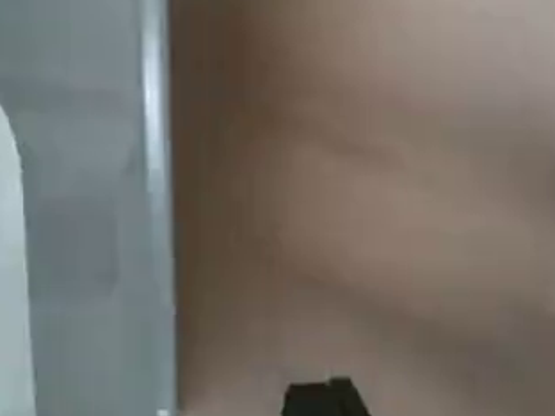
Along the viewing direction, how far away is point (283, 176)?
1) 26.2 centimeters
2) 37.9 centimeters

2

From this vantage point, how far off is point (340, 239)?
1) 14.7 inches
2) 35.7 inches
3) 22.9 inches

1

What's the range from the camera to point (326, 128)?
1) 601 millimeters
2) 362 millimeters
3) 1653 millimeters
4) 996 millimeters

2

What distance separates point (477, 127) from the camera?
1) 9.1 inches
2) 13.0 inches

2

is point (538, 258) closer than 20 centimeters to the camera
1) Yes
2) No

2

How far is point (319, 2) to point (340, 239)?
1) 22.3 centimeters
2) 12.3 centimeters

2

